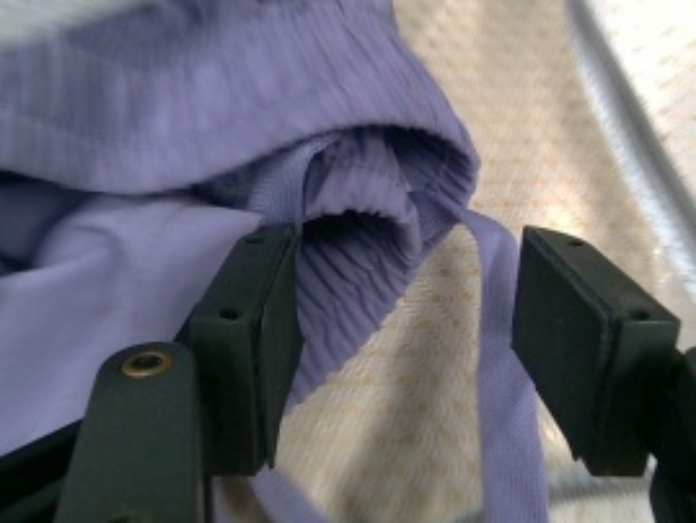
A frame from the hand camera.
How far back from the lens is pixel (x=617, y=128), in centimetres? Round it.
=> 16 cm
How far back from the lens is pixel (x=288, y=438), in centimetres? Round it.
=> 12 cm
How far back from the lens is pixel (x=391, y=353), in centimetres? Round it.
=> 12 cm
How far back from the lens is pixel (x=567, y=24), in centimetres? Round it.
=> 17 cm
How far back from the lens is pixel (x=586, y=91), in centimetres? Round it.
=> 16 cm
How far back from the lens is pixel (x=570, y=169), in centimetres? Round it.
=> 16 cm
